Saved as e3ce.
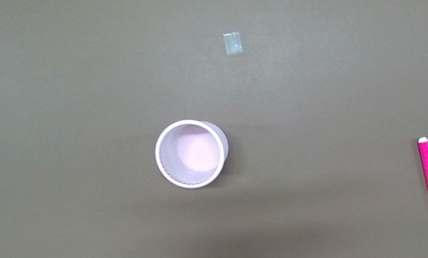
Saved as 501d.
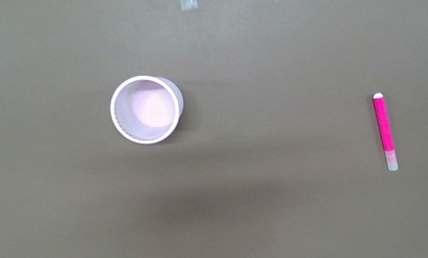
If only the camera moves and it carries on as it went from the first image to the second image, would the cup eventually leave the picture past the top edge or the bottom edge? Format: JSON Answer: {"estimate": "the top edge"}
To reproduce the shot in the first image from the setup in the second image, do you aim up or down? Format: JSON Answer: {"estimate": "up"}
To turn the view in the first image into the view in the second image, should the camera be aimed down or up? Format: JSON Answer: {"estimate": "down"}
